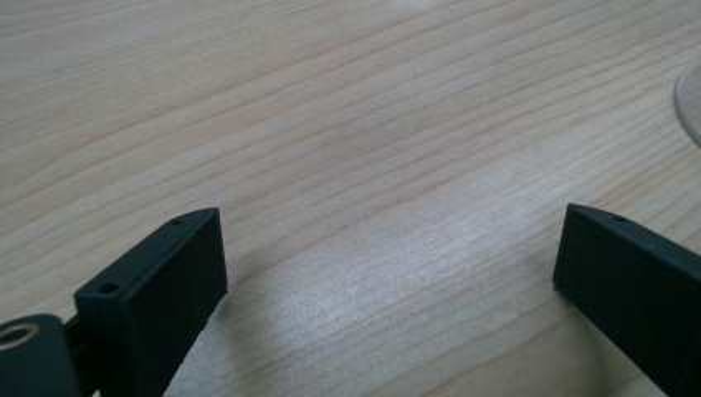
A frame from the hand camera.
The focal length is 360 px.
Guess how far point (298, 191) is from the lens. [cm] That's 11.9 centimetres.
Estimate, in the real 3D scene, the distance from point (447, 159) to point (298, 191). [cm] The distance is about 5.1 centimetres.
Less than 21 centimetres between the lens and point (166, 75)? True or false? true
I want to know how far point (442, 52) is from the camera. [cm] Close to 14.4 centimetres.
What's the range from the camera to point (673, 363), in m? Close to 0.062 metres.
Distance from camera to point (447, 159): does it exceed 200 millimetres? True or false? false
